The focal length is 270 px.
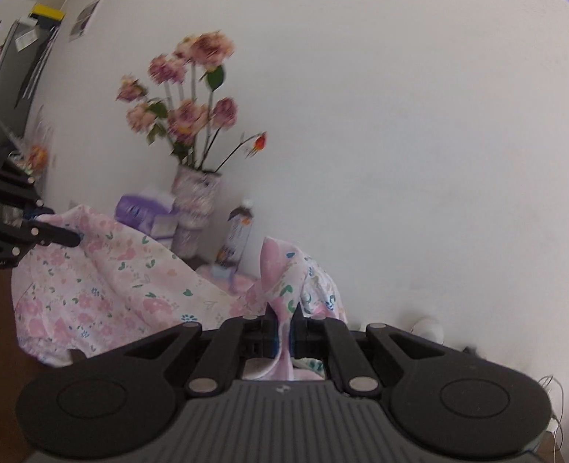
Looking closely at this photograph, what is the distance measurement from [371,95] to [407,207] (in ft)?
0.922

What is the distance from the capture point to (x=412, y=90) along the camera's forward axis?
0.539 meters

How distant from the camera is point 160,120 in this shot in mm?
605

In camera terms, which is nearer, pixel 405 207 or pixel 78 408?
pixel 78 408

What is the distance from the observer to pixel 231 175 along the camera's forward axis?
73.3 centimetres

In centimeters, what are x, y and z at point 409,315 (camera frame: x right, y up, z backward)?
(30.3, -20.2, -59.7)

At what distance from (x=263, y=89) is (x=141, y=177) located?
0.531 m

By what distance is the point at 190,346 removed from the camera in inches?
2.94

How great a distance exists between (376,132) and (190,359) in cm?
62.9

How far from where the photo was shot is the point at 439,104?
520mm

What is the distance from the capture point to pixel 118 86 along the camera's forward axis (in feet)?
2.973

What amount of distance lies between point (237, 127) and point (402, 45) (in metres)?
0.496

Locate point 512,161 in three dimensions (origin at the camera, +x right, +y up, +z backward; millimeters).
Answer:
(538, 169, -464)

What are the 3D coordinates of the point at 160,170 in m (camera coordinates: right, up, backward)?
(-0.415, 0.207, -0.838)

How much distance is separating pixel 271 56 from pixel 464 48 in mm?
524

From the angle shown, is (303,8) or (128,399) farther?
(303,8)

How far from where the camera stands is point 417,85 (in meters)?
0.532

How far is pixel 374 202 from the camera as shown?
1.994 ft

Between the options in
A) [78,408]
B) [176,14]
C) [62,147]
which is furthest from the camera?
[62,147]

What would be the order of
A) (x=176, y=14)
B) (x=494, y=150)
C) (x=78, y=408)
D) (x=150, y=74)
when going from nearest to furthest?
(x=78, y=408)
(x=494, y=150)
(x=150, y=74)
(x=176, y=14)

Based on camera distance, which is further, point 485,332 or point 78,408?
point 485,332

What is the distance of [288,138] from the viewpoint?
2.184 feet

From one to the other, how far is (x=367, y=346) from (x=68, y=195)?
160.7cm
